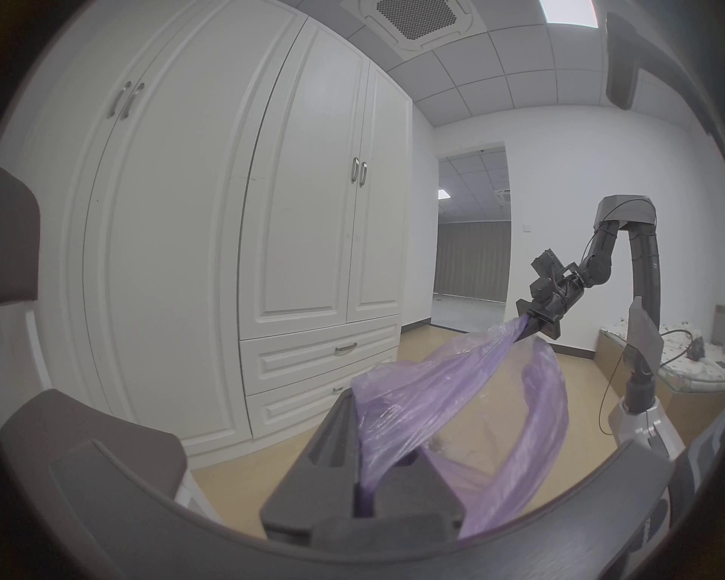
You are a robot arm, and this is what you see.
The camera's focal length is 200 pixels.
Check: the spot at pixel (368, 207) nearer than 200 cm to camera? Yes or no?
yes
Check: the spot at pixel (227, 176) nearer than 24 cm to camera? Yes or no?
no
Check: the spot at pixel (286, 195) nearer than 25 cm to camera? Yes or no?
no
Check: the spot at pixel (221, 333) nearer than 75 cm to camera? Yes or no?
yes
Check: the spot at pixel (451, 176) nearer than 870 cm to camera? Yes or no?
yes
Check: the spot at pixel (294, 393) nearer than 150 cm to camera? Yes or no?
yes
